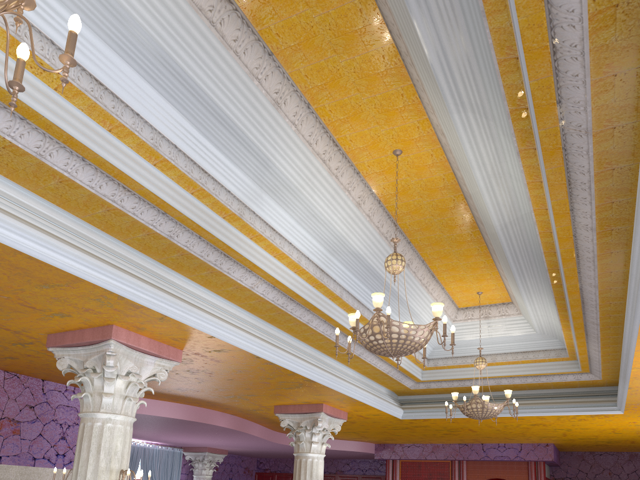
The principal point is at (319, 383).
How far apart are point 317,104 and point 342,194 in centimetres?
107

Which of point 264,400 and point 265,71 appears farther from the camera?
point 264,400

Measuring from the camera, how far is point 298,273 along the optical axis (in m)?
6.13

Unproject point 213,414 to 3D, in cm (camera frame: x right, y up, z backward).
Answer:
(-220, -64, -1105)

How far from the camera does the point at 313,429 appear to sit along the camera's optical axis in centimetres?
990

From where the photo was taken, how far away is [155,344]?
238 inches

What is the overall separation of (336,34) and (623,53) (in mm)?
2128

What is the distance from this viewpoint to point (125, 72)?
3673mm

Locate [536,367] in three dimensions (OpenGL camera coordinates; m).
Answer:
(3.83, 0.28, -9.45)

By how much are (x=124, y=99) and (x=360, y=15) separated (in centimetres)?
177

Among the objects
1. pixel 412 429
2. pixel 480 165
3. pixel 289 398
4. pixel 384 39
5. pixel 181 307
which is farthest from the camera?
pixel 412 429

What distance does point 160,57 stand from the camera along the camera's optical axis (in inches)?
142

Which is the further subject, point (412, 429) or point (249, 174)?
point (412, 429)

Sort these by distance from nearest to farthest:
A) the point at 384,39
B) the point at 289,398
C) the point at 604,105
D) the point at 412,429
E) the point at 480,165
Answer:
the point at 604,105 < the point at 384,39 < the point at 480,165 < the point at 289,398 < the point at 412,429

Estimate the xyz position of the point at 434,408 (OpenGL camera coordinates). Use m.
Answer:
(2.27, -0.49, -10.67)

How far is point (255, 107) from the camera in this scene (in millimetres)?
4287

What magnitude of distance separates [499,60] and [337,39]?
1460 mm

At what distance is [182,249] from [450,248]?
379 centimetres

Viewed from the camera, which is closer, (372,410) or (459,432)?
(372,410)

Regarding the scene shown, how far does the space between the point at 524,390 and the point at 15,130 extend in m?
9.26

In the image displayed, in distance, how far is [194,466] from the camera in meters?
17.1

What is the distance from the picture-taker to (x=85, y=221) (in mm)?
4553

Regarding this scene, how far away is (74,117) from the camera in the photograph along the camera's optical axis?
11.8ft
